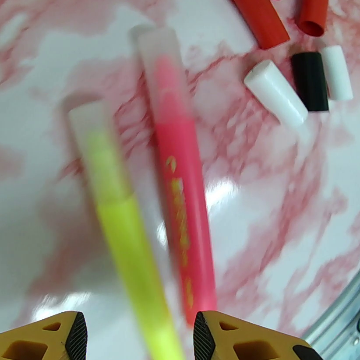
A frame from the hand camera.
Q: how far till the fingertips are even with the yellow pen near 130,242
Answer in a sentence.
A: It's 0.024 m.
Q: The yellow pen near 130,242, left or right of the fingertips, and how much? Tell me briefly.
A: Something like 0.003 m right.
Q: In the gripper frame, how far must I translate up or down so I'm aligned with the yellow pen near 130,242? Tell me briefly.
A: Estimate: 0.013 m up.
